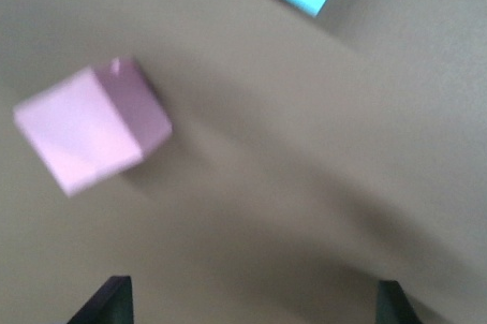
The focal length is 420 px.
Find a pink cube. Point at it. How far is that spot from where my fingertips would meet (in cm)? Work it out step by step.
Where the fingertips would meet: pixel (255, 301), depth: about 16.4 cm
Pink cube: pixel (92, 127), depth: about 25.1 cm
Forward = object depth - fingertip depth = 25.1 - 16.4 = 8.7 cm
Right of the fingertips: about -10.4 cm
Down from the fingertips: about -7.3 cm
Straight-line distance = sqrt(forward^2 + right^2 + down^2) = sqrt(8.7^2 + (-10.4)^2 + (-7.3)^2) = 15.4 cm
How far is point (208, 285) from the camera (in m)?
0.356
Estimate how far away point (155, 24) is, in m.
0.289
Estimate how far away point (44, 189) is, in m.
0.339
